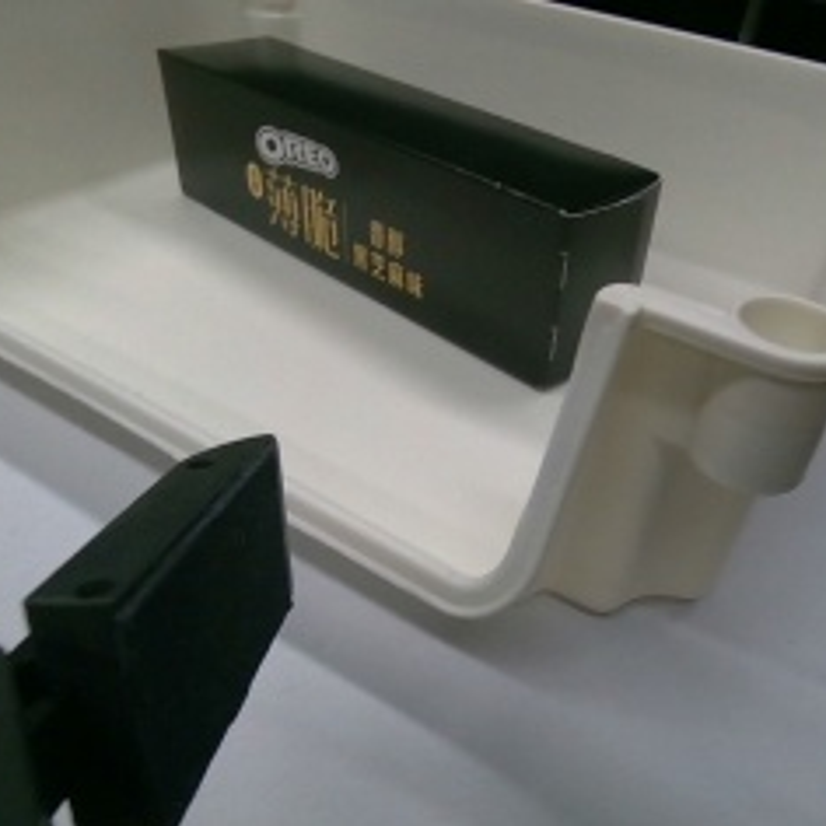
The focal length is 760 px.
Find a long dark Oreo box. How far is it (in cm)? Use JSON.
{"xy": [463, 215], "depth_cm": 21.2}
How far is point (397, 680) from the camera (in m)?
0.150
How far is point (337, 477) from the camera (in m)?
0.191
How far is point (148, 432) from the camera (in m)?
0.172
